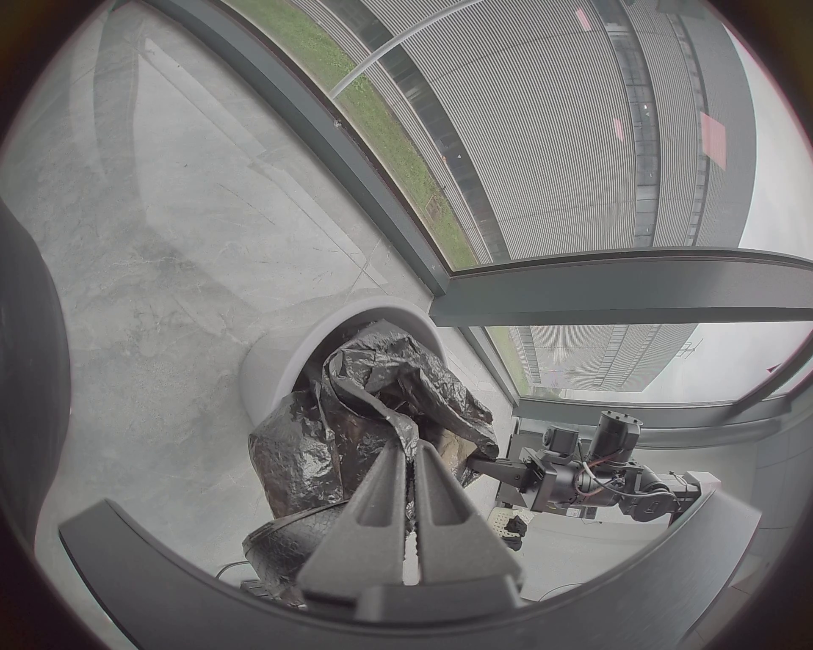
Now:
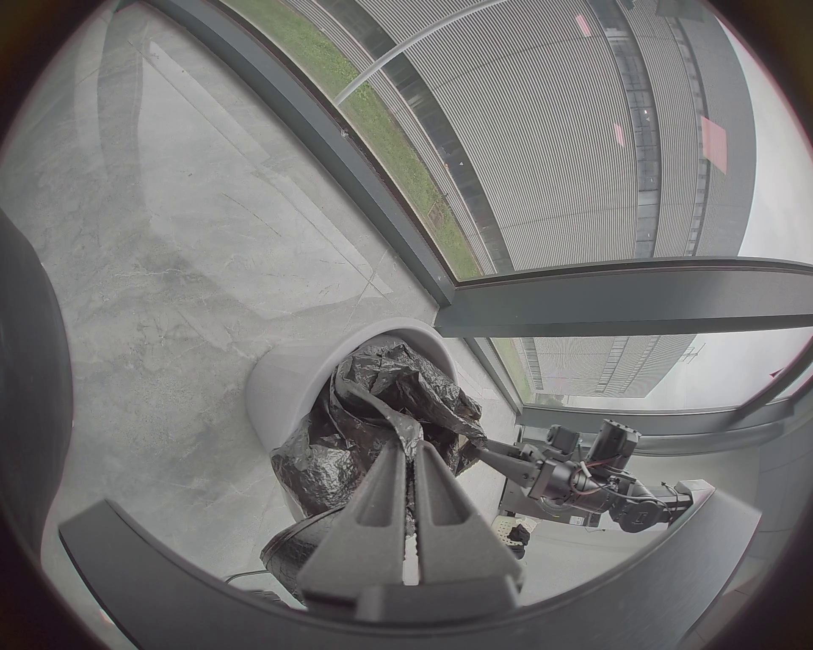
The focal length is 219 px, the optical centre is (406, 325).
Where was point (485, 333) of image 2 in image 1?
[480, 322]
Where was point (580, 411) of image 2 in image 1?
[578, 403]
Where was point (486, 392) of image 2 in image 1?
[483, 384]
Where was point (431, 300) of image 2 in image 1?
[426, 289]
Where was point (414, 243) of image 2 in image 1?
[407, 232]
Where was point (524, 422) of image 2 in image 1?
[521, 414]
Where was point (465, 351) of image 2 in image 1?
[460, 342]
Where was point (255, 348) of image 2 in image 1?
[249, 334]
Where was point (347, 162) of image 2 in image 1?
[340, 152]
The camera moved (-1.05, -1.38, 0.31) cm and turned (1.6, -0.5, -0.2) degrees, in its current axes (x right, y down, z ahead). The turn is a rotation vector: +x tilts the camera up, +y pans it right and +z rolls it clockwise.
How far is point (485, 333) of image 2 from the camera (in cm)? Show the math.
Same point in image 1: (480, 322)
Lens distortion: small
Corrected for the turn = (480, 322) rotated by (-1.6, 0.5, 0.2) degrees = (482, 328)
Disparity in y = 328 - 333 = -5 px, too small to triangulate
Estimated depth ~ 56.9 cm
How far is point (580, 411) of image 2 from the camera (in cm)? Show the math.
Same point in image 1: (578, 403)
Lens distortion: too large to triangulate
Estimated depth ~ 139.0 cm
